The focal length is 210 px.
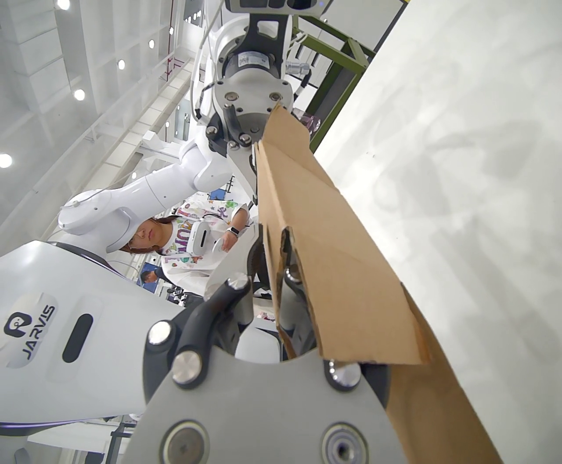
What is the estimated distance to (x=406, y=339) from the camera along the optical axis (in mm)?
82

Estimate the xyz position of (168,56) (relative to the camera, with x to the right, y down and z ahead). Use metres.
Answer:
(-3.015, -4.592, 5.626)

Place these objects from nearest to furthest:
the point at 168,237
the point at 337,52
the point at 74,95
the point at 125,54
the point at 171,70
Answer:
the point at 337,52 → the point at 168,237 → the point at 74,95 → the point at 125,54 → the point at 171,70

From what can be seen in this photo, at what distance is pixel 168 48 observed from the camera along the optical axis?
564.5 centimetres

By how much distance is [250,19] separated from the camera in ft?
0.55

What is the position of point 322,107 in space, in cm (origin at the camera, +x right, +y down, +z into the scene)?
(23.1, -55.5, 102.3)

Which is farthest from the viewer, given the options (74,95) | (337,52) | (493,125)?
(74,95)

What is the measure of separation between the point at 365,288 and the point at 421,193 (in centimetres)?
23.5

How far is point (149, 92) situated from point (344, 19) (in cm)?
638.9

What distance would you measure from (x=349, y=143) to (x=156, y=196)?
17.58 inches

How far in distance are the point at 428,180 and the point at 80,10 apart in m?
5.65

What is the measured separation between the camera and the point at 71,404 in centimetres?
26.5

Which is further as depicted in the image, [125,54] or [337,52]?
[125,54]

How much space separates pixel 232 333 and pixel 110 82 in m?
6.32

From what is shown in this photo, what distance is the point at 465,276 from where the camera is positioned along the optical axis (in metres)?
0.19

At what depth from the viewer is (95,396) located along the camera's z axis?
288 millimetres

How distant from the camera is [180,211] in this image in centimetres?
95.7

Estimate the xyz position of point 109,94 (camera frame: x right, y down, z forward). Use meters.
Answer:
(-3.689, -2.772, 4.395)

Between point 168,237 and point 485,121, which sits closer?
point 485,121

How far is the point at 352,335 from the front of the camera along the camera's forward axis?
0.220 ft

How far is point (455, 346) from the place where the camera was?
18.3 centimetres

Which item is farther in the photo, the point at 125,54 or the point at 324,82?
the point at 125,54

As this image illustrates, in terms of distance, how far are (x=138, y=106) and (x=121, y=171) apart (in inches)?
76.37
